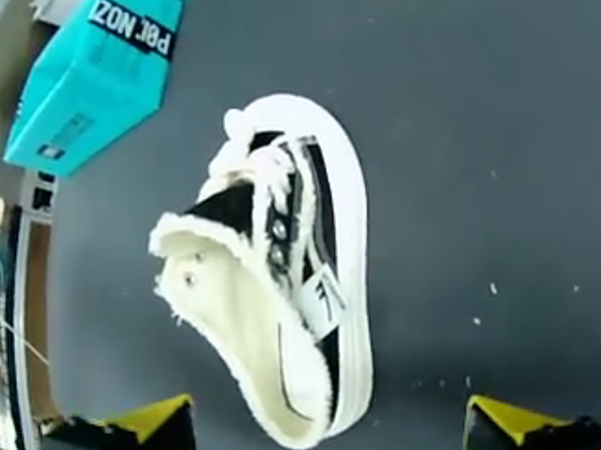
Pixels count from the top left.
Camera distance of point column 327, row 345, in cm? around 22.6 cm
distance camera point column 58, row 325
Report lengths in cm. around 59.7 cm
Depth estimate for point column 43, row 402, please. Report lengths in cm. around 119.3 cm
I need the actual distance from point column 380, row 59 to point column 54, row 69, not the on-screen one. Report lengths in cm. around 68.4 cm
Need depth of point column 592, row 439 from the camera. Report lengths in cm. around 5.3 cm
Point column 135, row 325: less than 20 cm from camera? nope
